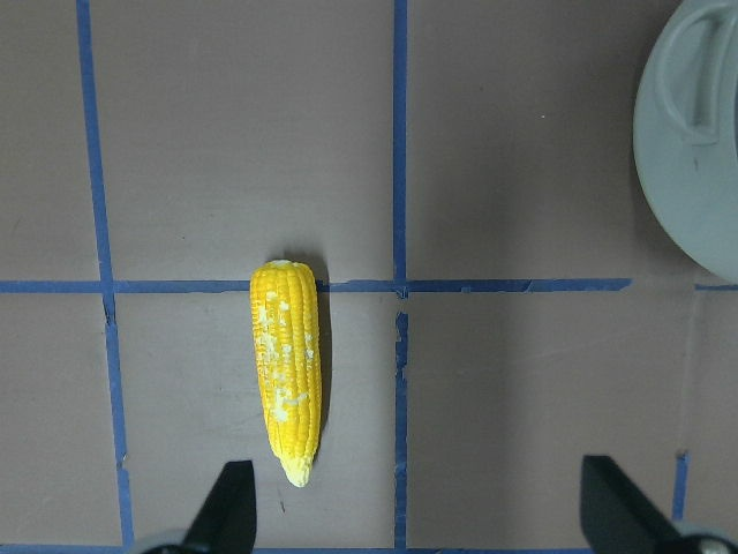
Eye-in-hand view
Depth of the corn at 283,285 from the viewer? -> 38.6 centimeters
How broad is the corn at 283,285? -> 4.7 centimeters
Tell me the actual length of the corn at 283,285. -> 18.2 centimeters
